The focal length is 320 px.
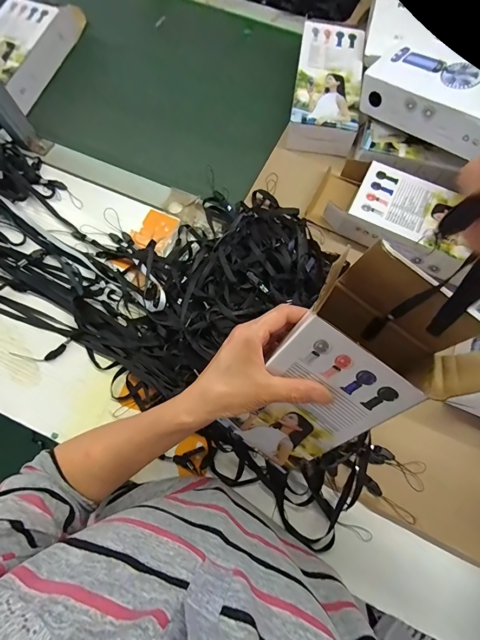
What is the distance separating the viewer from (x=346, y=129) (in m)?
0.458

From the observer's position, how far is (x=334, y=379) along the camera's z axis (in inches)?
9.77

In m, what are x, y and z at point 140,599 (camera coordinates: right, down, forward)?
(-0.060, 0.167, 0.192)

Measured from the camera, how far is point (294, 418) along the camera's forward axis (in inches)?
11.66

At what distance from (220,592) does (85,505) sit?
6.98 inches

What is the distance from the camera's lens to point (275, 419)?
30.9 centimetres

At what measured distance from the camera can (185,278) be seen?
0.453 m

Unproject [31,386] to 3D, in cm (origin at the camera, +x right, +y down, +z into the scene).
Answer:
(-28.1, 8.9, 43.4)

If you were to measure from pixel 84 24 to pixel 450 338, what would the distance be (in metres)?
0.798

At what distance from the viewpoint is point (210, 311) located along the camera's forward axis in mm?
408

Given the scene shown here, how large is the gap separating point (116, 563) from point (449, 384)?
0.256 m

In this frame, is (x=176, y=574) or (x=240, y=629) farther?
(x=176, y=574)

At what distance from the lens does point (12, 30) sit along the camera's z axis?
0.527m

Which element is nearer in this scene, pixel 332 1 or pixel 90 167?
pixel 90 167

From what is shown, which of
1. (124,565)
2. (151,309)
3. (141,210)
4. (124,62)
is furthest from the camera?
(124,62)

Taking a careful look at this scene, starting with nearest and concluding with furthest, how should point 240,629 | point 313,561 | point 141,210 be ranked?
point 240,629
point 313,561
point 141,210

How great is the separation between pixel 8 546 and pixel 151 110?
72.5 cm

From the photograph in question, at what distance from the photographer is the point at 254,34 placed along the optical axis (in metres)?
0.619

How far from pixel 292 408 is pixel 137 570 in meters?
0.164

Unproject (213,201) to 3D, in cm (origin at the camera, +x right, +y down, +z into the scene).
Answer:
(-4.1, -18.3, 49.6)

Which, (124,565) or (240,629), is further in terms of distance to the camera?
(124,565)

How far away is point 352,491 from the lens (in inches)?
14.79

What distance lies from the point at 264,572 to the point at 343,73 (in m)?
0.623
